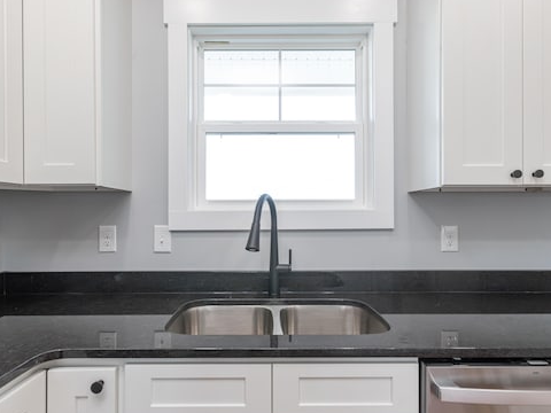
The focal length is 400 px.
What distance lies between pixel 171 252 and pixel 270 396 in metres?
0.91

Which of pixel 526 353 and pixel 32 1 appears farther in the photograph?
pixel 32 1

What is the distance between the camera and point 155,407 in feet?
3.66

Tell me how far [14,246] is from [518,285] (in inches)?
91.6

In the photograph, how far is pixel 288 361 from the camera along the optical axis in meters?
1.13

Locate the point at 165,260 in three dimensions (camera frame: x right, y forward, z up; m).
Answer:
(-0.51, 1.83, -0.25)

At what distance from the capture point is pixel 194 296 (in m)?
1.76

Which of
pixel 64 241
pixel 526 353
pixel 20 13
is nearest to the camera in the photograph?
pixel 526 353

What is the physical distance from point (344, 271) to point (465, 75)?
94 cm

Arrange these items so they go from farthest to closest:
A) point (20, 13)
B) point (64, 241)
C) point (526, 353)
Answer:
point (64, 241) → point (20, 13) → point (526, 353)

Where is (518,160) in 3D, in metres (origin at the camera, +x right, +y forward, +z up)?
(0.91, 1.51, 0.17)

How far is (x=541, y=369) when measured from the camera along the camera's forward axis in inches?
42.9

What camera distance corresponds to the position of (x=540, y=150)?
4.95 feet

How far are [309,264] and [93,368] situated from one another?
101 centimetres

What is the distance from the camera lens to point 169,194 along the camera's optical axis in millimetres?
1805

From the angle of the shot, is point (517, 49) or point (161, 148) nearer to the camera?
point (517, 49)

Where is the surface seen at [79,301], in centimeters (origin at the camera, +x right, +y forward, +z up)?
(-82, 165, -40)

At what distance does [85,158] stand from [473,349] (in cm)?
144

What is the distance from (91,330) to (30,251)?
82 cm

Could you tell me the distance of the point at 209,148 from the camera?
6.28 feet

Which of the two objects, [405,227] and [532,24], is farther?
[405,227]

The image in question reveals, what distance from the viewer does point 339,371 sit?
113cm

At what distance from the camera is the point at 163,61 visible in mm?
1834
